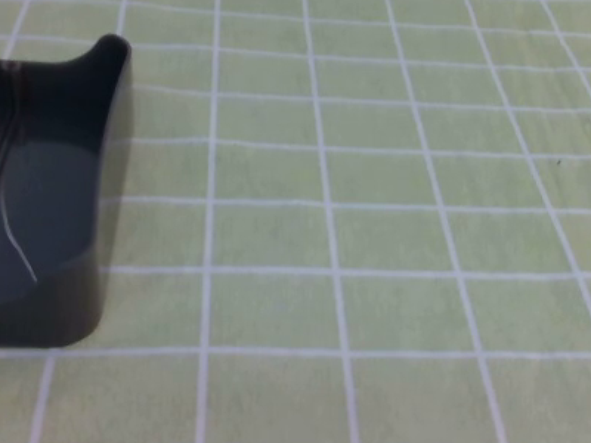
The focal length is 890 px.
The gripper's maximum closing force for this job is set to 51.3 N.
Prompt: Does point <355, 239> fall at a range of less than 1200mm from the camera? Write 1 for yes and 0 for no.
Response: 1

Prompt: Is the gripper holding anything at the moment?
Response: Nothing that can be seen

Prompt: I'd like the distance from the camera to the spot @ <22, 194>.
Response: About 491mm.

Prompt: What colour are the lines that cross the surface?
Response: The lines are white.

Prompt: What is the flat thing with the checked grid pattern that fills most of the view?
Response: A checked surface, like a tablecloth

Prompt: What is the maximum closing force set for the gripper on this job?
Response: 51.3 N

